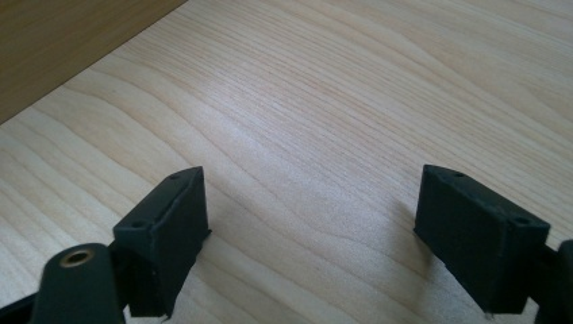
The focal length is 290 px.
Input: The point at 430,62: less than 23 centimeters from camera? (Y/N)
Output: Y
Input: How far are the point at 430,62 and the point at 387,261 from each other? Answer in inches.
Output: 4.0 inches
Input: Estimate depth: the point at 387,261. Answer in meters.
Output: 0.098 meters
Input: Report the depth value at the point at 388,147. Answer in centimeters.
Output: 12.0 centimeters
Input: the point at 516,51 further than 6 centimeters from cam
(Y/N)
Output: Y
